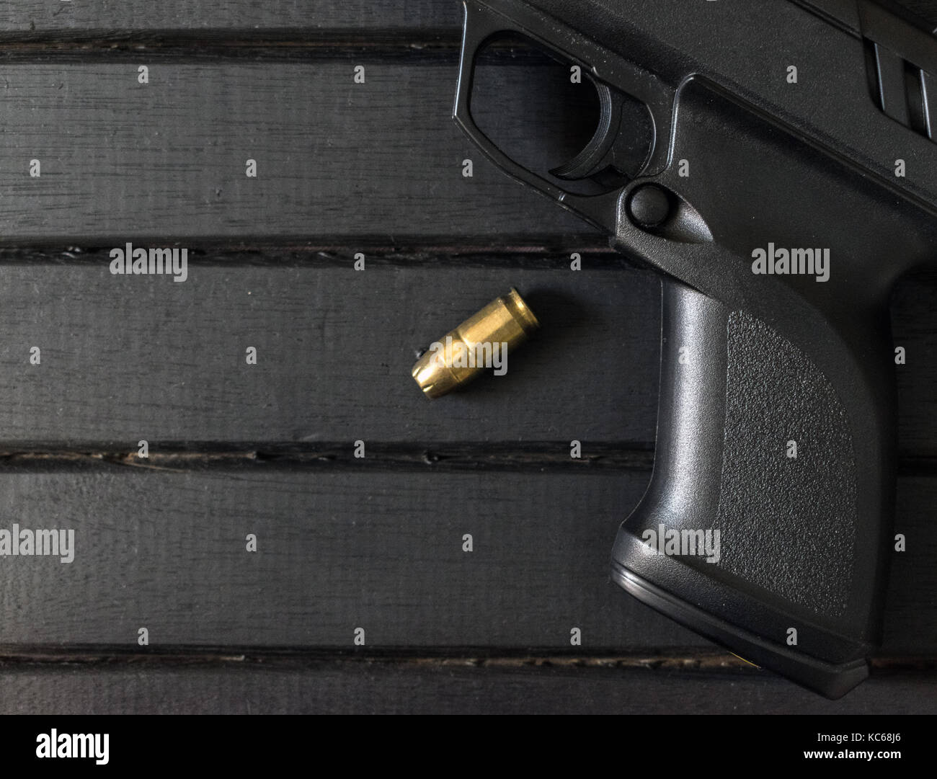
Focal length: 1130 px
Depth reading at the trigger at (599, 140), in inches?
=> 9.5 inches
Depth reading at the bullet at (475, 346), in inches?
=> 10.5 inches
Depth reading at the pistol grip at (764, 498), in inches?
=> 9.1 inches
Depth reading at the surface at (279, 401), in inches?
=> 10.9 inches
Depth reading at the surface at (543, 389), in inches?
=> 10.9 inches
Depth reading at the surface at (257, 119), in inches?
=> 10.9 inches
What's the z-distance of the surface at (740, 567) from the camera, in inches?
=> 9.1 inches
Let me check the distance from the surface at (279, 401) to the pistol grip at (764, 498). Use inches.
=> 4.7 inches
